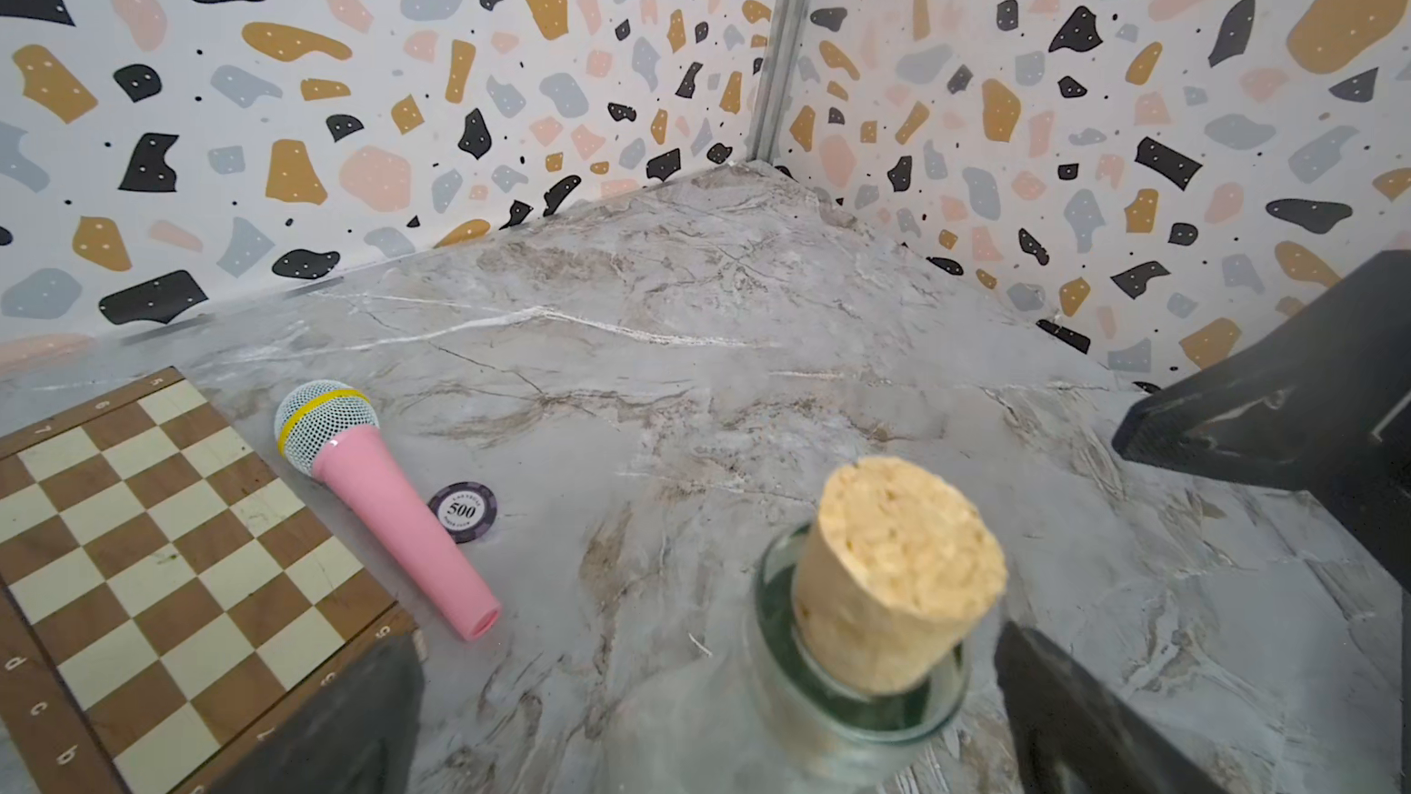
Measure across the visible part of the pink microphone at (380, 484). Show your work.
Actual span ≈ 16.4 cm
Edge pixels: (291, 393), (498, 603)
Apparent span = √((498 - 291)² + (603 - 393)²) = 295 px
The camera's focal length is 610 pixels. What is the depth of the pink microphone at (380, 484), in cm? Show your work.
Depth = focal length × actual span / apparent span = 610 × 16.4 / 295 = 33.9 cm
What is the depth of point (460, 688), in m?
0.297
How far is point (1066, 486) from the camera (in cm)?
46.8
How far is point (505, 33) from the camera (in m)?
0.536
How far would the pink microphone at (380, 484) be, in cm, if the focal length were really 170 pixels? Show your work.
Depth = focal length × actual span / apparent span = 170 × 16.4 / 295 = 9.5 cm
